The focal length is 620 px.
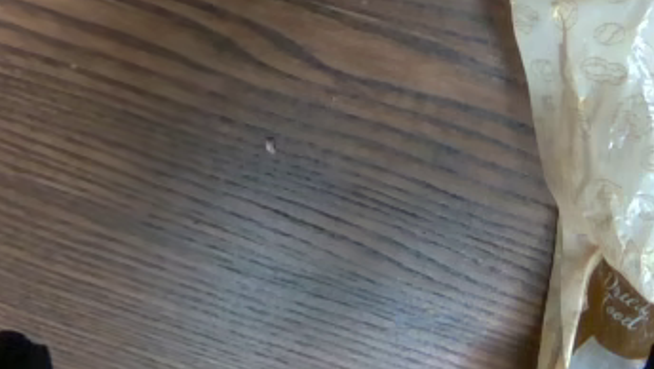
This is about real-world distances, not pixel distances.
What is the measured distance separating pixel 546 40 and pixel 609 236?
4.3 cm

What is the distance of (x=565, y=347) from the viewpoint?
6.09 inches

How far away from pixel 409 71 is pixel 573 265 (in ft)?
0.209

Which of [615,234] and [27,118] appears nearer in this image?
[615,234]

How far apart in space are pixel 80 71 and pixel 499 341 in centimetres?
13.9

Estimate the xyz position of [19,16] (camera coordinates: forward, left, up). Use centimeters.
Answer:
(16.1, 8.1, 4.5)

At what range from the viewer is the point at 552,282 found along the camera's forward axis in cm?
16.7

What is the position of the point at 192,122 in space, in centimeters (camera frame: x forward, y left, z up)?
(16.6, 3.6, 1.7)

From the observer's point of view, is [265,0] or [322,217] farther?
[322,217]

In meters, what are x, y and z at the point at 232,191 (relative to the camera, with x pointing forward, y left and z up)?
(0.173, 0.026, -0.002)

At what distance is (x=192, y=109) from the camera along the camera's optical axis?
165mm

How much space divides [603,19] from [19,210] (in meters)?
0.167

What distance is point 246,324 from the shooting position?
192 millimetres

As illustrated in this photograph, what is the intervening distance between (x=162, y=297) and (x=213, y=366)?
28mm

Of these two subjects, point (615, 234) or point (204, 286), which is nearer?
point (615, 234)

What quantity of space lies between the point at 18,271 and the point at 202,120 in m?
0.085

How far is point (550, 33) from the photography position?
0.409ft

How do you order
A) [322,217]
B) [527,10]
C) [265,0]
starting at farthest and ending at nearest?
[322,217] → [265,0] → [527,10]

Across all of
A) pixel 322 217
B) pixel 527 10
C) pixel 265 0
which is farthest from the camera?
pixel 322 217

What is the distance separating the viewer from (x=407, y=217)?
168 mm

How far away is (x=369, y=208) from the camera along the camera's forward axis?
0.168 m

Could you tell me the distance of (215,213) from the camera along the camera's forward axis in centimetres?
17.7

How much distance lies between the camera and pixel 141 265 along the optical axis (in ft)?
0.619
